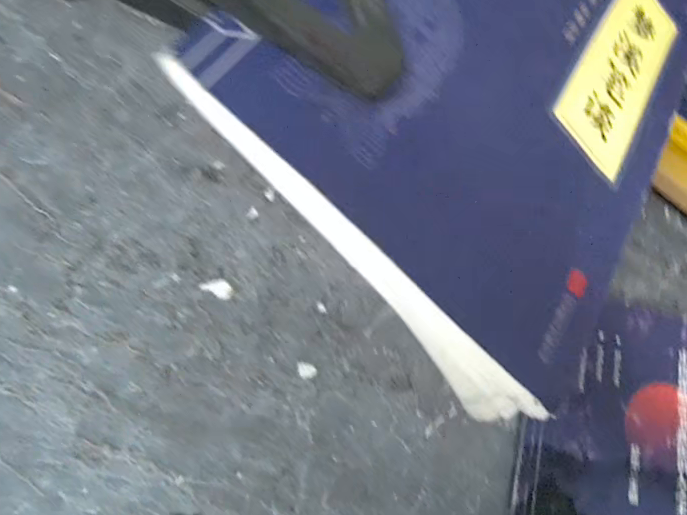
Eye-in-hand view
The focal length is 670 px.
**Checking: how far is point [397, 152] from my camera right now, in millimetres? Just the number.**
179

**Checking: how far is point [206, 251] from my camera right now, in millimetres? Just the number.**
325

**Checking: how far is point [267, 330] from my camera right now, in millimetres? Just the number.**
311

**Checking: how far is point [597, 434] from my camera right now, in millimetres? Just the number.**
290

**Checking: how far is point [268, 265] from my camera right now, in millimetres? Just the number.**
325

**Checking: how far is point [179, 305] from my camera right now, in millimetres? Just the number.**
313

